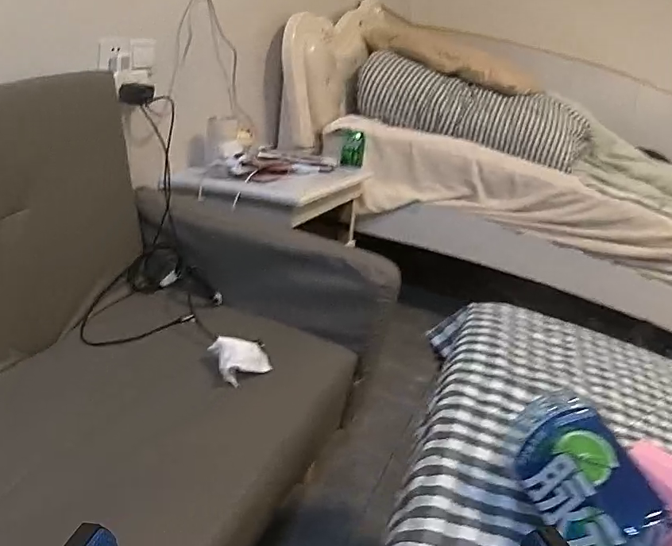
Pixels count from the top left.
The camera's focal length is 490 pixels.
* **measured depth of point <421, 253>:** 1684 millimeters
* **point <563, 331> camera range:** 505 millimeters
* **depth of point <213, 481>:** 504 millimeters
